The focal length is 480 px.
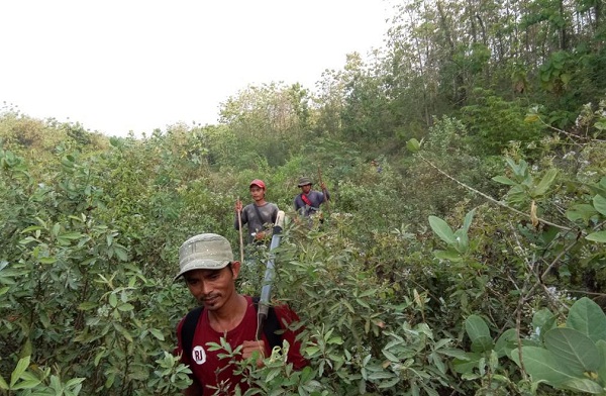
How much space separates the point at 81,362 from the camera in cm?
173

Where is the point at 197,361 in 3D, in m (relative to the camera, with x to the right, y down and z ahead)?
(-0.39, 0.61, 1.78)

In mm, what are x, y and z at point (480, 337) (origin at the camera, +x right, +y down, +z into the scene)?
(379, 299, 1017)

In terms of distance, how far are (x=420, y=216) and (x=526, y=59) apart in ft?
44.1

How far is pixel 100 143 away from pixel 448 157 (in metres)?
16.7

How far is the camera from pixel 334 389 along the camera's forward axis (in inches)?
55.2

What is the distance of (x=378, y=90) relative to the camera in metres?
18.7

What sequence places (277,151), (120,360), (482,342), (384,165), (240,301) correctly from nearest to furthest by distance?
1. (482,342)
2. (120,360)
3. (240,301)
4. (384,165)
5. (277,151)

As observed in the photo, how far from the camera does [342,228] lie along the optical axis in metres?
2.19

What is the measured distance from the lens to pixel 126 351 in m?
1.54

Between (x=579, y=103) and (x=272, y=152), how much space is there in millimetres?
10026

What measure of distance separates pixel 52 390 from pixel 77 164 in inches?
42.1

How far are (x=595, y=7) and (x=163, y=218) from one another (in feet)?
43.8

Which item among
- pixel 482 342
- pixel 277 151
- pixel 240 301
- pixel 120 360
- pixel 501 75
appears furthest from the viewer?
pixel 277 151

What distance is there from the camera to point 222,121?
2734 cm

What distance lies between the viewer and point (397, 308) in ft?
4.94

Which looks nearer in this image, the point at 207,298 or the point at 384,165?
the point at 207,298

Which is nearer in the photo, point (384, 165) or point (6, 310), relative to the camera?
point (6, 310)

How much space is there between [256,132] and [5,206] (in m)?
17.5

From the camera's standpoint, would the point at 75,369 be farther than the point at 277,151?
No

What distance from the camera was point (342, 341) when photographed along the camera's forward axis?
1.43 m

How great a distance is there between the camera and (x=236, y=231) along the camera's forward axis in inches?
212

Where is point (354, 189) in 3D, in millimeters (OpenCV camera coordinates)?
(928, -156, 8648)
